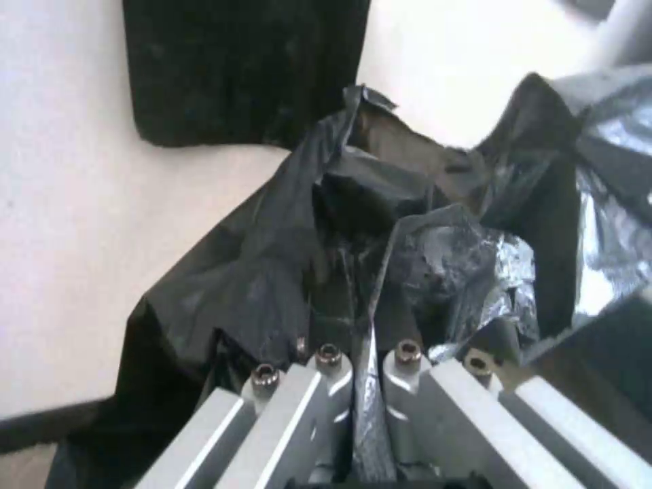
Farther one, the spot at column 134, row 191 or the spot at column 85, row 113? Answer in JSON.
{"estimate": "spot at column 134, row 191"}
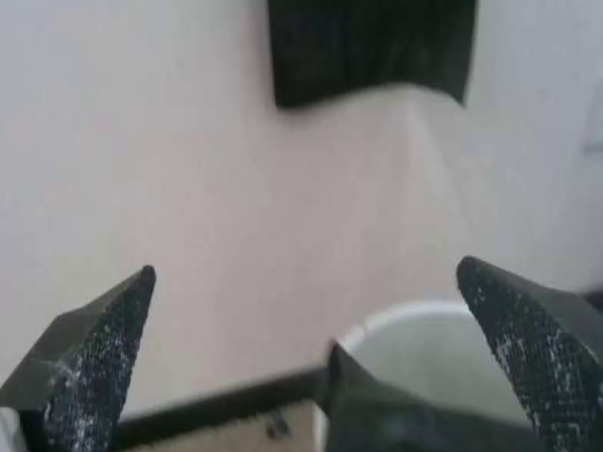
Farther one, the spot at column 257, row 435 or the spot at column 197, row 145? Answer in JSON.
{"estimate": "spot at column 257, row 435"}
